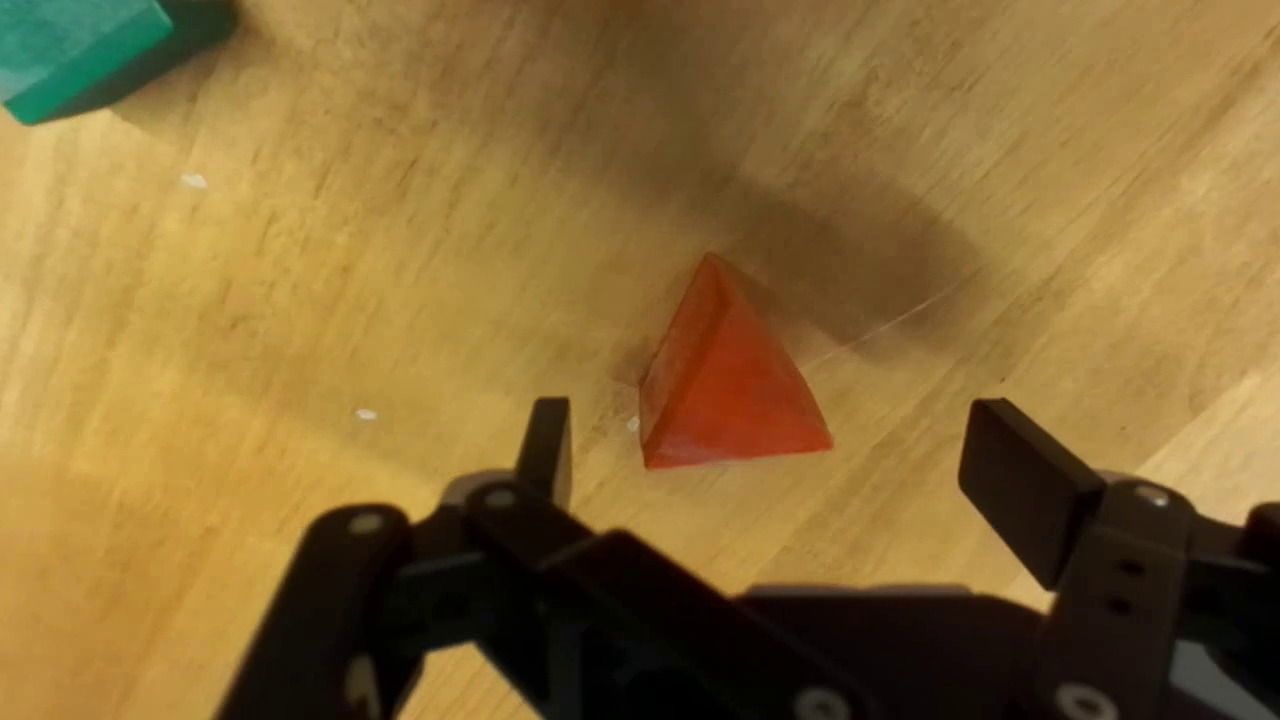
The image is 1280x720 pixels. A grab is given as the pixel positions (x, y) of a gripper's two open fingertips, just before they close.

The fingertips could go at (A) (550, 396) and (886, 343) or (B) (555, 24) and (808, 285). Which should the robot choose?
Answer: A

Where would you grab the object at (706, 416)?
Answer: [[676, 475], [777, 203]]

